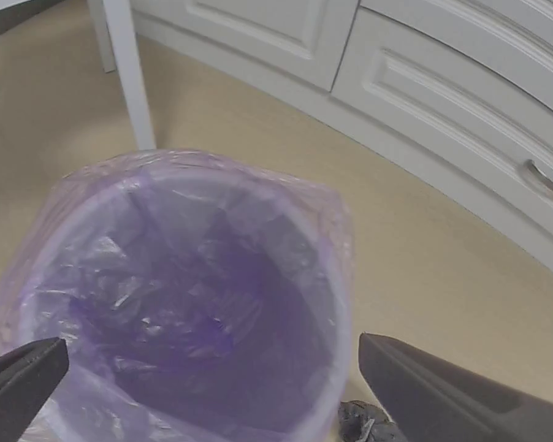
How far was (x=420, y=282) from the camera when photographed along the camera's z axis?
51.4 cm

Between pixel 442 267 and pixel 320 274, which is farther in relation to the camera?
pixel 442 267

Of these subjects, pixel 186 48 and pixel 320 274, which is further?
pixel 186 48

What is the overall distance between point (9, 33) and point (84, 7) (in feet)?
0.88

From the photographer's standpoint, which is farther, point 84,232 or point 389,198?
point 389,198

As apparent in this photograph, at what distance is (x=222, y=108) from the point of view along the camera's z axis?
2.049 feet

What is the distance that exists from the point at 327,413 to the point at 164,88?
2.169 feet

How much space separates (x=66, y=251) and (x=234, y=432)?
0.17m

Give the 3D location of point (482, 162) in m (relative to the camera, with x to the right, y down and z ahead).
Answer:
(0.352, -0.089, 0.501)

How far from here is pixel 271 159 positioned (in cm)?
58.0

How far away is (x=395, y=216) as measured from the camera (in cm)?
56.6

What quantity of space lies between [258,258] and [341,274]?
2.76 inches

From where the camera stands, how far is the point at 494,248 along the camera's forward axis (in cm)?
57.1

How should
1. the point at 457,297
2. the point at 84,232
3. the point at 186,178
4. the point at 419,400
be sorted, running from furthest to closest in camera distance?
the point at 457,297
the point at 186,178
the point at 84,232
the point at 419,400

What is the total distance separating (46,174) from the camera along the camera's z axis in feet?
1.56

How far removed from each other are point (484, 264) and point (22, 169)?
87.5cm

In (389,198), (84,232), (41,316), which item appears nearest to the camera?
(41,316)

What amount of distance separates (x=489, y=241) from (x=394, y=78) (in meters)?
0.36

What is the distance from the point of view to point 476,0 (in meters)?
0.33

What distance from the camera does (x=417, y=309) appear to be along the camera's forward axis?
1.610ft

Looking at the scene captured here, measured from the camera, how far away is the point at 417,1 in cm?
36.9

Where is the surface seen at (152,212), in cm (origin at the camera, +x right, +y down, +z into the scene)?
(-10.3, -0.6, 25.2)

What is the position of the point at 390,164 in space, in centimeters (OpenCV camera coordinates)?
(22.8, -10.6, 62.2)
